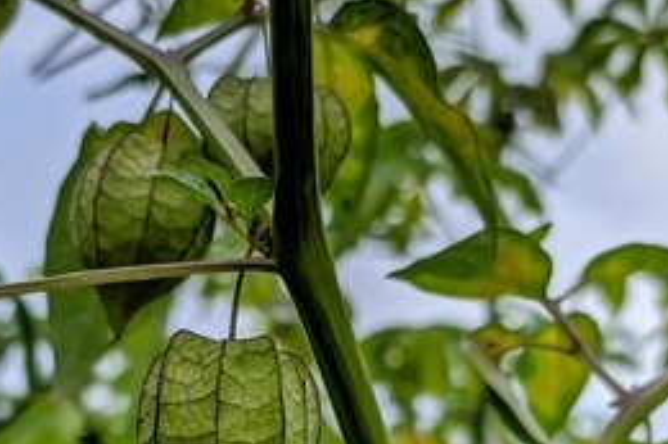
camera range to the green leaf at <73, 304> (inches): 14.9
the unripe fruit at <227, 437> range from camera (inches): 12.3
measured depth of the serrated leaf at <417, 88> (inches): 13.7
